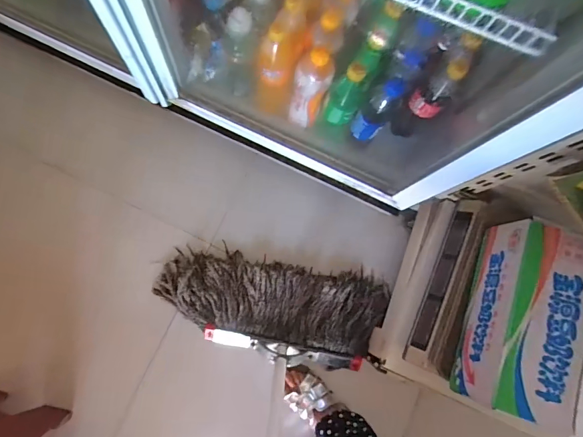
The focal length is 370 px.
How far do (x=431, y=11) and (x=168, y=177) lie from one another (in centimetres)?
77.9

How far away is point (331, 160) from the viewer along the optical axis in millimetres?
836

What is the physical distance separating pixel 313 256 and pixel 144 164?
538 millimetres

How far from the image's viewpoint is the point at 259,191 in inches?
40.57

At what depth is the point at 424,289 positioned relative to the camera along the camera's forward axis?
769 mm

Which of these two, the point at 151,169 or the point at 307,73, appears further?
the point at 151,169

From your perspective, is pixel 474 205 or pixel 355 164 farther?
pixel 355 164

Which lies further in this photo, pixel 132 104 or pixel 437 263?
pixel 132 104

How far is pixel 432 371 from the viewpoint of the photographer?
0.68 metres

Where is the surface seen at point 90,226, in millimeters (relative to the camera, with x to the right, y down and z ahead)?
(-577, 24, 1024)

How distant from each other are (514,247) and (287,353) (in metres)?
0.51

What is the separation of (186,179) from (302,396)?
62.8 cm

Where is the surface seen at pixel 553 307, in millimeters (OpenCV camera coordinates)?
(385, 132, 587)

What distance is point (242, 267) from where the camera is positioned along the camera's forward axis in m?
0.89

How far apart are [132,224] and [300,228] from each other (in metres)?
0.48

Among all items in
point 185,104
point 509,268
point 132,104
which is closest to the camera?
point 509,268

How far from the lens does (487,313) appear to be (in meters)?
0.63

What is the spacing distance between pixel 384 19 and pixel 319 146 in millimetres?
272

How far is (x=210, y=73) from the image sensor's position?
80.8 cm

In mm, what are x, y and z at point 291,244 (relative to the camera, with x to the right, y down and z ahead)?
(-2, 67, 987)

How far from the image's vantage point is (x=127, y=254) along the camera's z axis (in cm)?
101.4

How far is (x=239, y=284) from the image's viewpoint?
883 millimetres

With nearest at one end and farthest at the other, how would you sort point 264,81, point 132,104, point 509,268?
point 509,268 → point 264,81 → point 132,104
